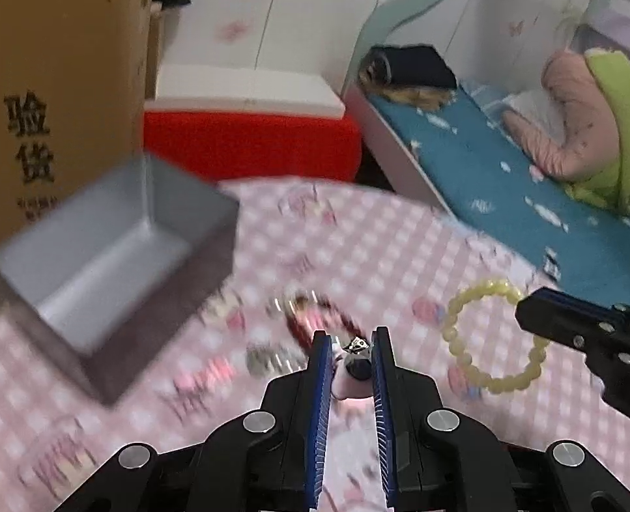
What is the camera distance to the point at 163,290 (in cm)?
21.0

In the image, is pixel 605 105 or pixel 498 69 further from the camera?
pixel 498 69

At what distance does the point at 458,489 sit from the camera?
59 mm

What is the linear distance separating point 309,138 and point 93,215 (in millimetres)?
1129

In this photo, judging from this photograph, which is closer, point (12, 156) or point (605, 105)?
point (12, 156)

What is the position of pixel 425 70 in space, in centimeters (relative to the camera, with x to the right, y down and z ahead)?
(39.8, -68.3, 133.0)

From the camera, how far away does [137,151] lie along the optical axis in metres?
0.956

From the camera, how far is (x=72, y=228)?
0.774 feet

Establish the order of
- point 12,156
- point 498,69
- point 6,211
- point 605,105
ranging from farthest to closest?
point 498,69, point 605,105, point 6,211, point 12,156

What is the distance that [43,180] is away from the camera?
75.6 cm

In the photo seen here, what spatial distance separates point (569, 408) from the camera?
0.272m

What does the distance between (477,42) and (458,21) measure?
15.2cm

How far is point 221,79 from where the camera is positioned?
127.9 cm

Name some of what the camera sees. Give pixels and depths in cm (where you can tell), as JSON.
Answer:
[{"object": "red-sided bench", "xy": [251, 141], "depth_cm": 126.0}, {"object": "cardboard box", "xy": [43, 96], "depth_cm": 62.1}, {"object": "small pink charm", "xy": [354, 369], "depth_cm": 12.7}, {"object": "bracelet", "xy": [486, 337]}, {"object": "open grey metal box", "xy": [121, 265], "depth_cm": 28.0}, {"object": "pink checked table", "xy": [118, 425], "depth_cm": 20.1}]

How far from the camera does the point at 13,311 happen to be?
0.226 meters

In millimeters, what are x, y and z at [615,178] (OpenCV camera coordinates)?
(1092, -283, 1150)

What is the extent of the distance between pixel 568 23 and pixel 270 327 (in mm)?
2167

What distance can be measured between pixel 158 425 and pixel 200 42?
143.3 cm
